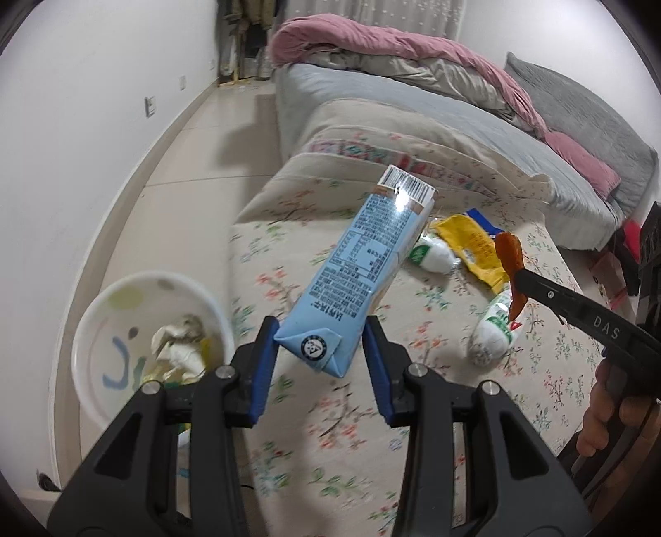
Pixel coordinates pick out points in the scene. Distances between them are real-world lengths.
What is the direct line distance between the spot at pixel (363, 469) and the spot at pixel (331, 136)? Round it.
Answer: Estimated: 13 inches.
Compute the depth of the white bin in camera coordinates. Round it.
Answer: Roughly 11 inches from the viewpoint.
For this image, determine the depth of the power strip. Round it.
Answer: This image doesn't seem to have a power strip in it.
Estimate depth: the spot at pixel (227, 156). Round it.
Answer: 39 inches or so.
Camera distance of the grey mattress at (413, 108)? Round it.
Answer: Roughly 12 inches.
